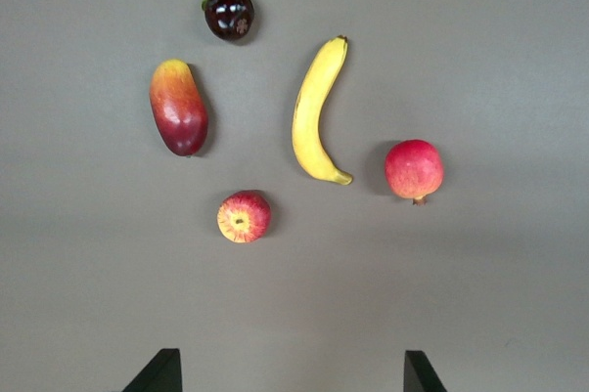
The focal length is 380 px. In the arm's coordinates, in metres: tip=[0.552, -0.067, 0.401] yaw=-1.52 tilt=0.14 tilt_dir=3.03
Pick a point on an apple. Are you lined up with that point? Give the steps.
Apple: pixel (245, 215)
Spot straight below the gripper: (315, 207)
Offset right in the image ≈ -0.090 m
Offset up in the image ≈ 0.003 m
Image right, in the arm's axes = (cos(yaw), sin(yaw)) = (cos(-1.52), sin(-1.52)) = (0.051, -0.999)
Image up, in the arm's axes = (-sin(yaw), cos(yaw)) = (0.999, 0.051)
Move = offset right * image right + offset up * image up = -0.090 * (0.051, -0.999) + 0.003 * (0.999, 0.051) = (-0.002, 0.090) m
Goal = tip + move = (0.552, -0.067) + (-0.002, 0.090) = (0.550, 0.023) m
Length of the move = sqrt((-0.002)^2 + 0.090^2) = 0.090 m
Lined up (within 0.02 m)? 0.090 >= 0.02, so no
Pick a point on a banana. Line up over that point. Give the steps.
Banana: pixel (325, 68)
Spot straight below the gripper: (315, 207)
Offset right in the image ≈ 0.018 m
Offset up in the image ≈ 0.185 m
Image right, in the arm's axes = (cos(yaw), sin(yaw)) = (cos(-1.52), sin(-1.52)) = (0.051, -0.999)
Image up, in the arm's axes = (-sin(yaw), cos(yaw)) = (0.999, 0.051)
Move = offset right * image right + offset up * image up = 0.018 * (0.051, -0.999) + 0.185 * (0.999, 0.051) = (0.186, -0.009) m
Goal = tip + move = (0.552, -0.067) + (0.186, -0.009) = (0.738, -0.076) m
Length of the move = sqrt(0.186^2 + (-0.009)^2) = 0.186 m
Lined up already (within 0.02 m)? 0.186 >= 0.02, so no
